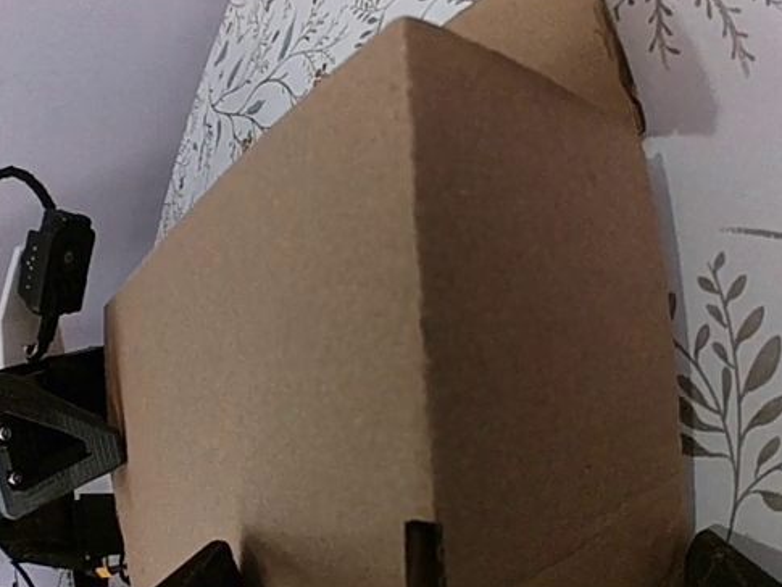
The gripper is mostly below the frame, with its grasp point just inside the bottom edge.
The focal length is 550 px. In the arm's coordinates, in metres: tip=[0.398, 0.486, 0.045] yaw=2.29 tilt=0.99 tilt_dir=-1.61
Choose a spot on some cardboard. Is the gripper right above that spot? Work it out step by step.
Cardboard: at (392, 357)
Spot straight below the gripper: (460, 573)
Error right in the picture: about 0.021 m (as if seen from straight overhead; perspective puts the point's pixel left of the landing spot)
Error up in the picture: about 0.039 m
Picture right, in the arm's axes = (cos(yaw), sin(yaw)) = (cos(2.29), sin(2.29)) = (-0.659, 0.752)
Picture up, in the arm's axes = (-sin(yaw), cos(yaw)) = (-0.752, -0.659)
Move = error right * picture right + error up * picture up = 0.021 * (-0.659, 0.752) + 0.039 * (-0.752, -0.659) = (-0.043, -0.010) m
Goal = tip + move = (0.398, 0.486) + (-0.043, -0.010) = (0.355, 0.476) m
Distance to move = sqrt((-0.043)^2 + (-0.010)^2) = 0.044 m
Lined up (within 0.02 m)? 0.044 >= 0.02, so no
